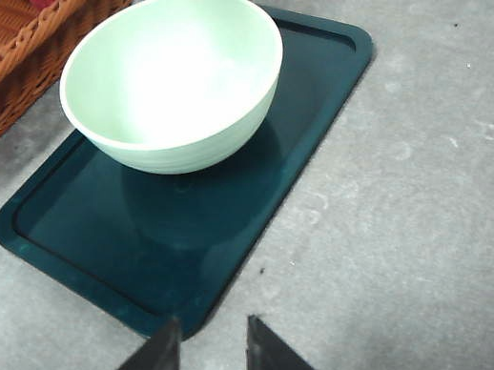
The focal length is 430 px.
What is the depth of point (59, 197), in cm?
29.3
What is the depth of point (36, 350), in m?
0.245
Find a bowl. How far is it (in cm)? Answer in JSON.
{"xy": [169, 85], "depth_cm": 30.8}
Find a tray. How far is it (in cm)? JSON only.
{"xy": [152, 247], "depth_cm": 26.2}
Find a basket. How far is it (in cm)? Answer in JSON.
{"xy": [18, 47], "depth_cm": 28.6}
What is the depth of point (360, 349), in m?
0.218
